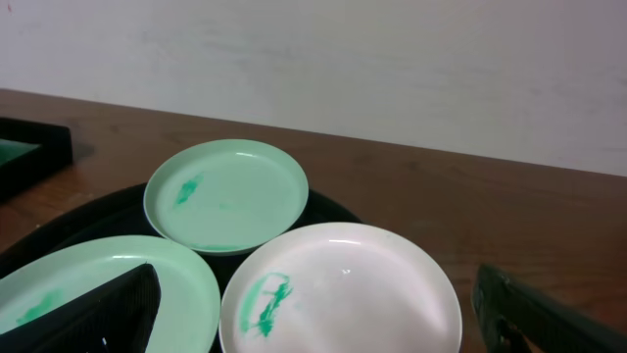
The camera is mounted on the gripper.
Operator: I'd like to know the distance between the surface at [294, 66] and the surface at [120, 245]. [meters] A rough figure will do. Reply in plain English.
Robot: The 3D distance between the surface at [294, 66] and the surface at [120, 245] comes to 0.40 meters.
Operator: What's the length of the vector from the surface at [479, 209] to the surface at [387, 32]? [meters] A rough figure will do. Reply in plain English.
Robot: The distance separating the surface at [479, 209] and the surface at [387, 32] is roughly 0.31 meters.
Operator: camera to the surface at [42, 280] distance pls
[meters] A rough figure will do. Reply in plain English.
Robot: The camera's distance to the surface at [42, 280] comes out to 0.26 meters.
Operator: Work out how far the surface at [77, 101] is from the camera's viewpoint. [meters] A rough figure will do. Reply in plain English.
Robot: The camera is separated from the surface at [77, 101] by 0.67 meters.
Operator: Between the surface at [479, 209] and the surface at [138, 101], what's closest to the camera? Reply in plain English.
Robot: Comparing how far the surface at [479, 209] and the surface at [138, 101] are from the camera, the nearer is the surface at [479, 209].
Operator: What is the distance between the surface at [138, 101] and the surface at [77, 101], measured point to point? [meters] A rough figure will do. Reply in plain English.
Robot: The direct distance between the surface at [138, 101] and the surface at [77, 101] works out to 0.15 meters.
